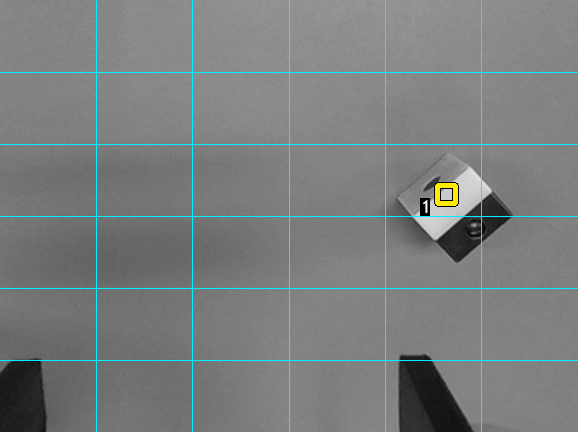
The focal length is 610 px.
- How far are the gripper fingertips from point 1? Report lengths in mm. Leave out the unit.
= 444
